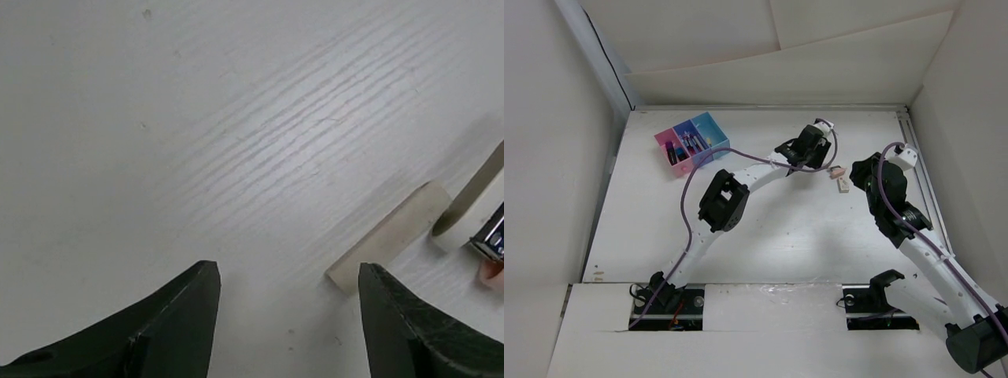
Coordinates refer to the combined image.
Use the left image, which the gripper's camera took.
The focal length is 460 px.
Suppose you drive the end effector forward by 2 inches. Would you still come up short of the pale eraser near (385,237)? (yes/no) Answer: no
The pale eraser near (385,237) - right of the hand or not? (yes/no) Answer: yes
